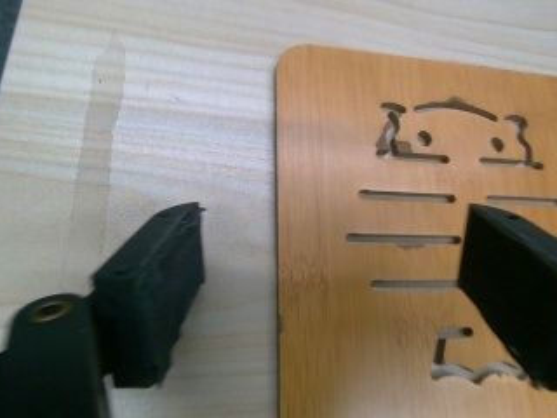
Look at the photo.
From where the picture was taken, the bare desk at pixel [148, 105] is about 12.7cm away.
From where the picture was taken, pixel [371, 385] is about 9.9cm away.
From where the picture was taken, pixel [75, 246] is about 11.1cm away.
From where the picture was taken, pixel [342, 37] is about 14.9cm away.
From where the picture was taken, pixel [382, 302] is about 10.5cm away.
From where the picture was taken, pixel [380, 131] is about 13.1cm away.
